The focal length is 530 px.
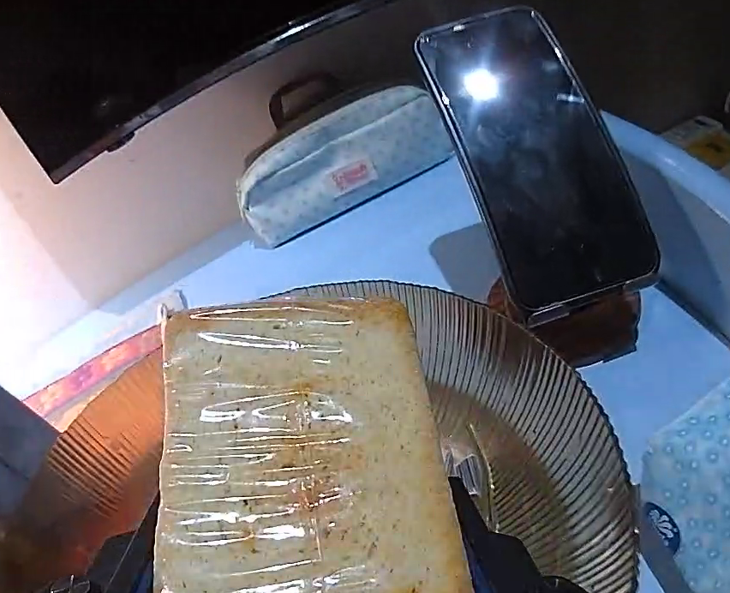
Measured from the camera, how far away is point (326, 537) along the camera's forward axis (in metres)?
0.082

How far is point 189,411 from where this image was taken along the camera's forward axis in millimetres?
96

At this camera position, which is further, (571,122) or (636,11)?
(636,11)

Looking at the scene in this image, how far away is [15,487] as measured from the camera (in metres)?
0.222

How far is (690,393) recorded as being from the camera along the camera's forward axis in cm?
21.9

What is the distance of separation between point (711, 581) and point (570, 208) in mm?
166

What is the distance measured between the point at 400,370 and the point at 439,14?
18.82 inches

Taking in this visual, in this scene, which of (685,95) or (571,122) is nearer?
(571,122)

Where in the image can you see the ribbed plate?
[549, 413]

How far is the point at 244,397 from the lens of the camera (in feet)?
0.327

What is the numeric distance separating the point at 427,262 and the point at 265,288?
135mm

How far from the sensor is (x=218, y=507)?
84 millimetres

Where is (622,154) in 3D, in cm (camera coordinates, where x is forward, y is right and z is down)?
(24.9, 13.7, -7.7)

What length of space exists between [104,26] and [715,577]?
17.95 inches

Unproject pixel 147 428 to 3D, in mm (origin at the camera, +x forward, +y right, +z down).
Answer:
(270, -121, 73)

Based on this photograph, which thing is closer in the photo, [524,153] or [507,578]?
[507,578]

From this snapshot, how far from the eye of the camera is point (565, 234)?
0.741 ft

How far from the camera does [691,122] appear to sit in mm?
654
